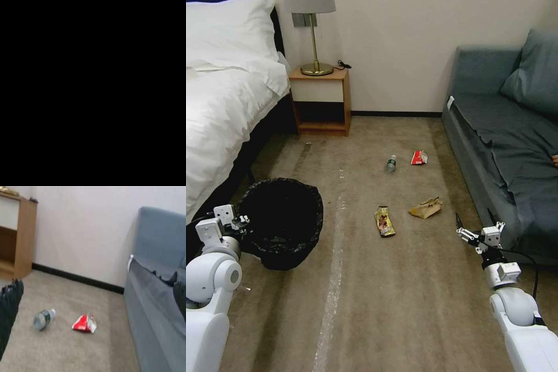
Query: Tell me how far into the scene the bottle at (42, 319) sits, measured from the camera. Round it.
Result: Depth: 84 cm.
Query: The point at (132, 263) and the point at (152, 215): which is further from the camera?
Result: That's the point at (152, 215).
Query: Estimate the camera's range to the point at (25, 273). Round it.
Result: Approximately 149 cm.
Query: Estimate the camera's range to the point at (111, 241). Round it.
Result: Its depth is about 161 cm.
